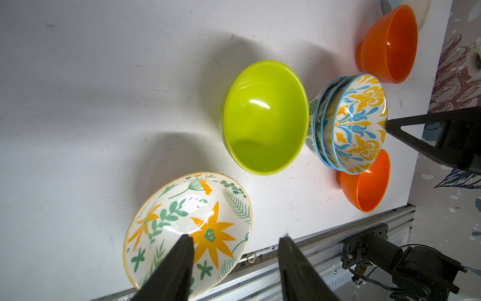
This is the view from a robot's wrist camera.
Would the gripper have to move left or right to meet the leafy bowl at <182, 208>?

It's left for the leafy bowl at <182, 208>.

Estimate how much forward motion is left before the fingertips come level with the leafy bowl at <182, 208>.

About 8.3 cm along the axis.

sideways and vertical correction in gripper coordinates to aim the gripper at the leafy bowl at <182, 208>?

The gripper should go 6.5 cm left and 6.0 cm down.

